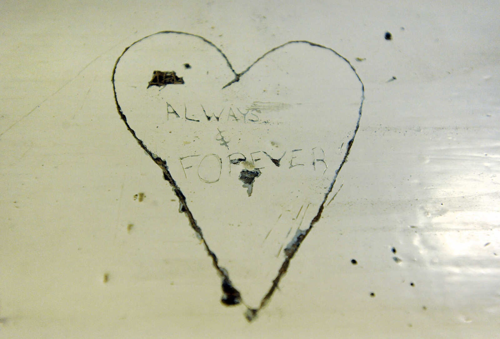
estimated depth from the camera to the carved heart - 14.4 centimetres
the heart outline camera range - 13.4 centimetres
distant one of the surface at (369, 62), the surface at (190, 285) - the surface at (369, 62)
